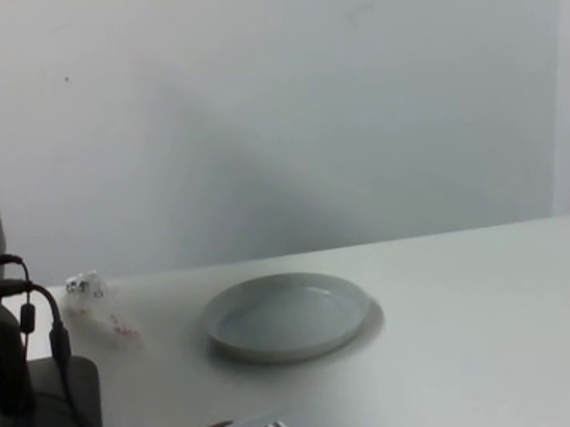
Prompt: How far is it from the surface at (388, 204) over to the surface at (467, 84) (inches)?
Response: Approximately 7.8 inches.

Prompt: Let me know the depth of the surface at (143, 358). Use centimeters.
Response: Approximately 101.4 centimeters.

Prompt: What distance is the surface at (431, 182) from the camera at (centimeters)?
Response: Approximately 135.6 centimeters.

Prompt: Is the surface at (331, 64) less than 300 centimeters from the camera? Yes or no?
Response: Yes.

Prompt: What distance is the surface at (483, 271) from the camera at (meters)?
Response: Approximately 1.120 meters.

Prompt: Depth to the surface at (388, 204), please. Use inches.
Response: Approximately 53.6 inches.

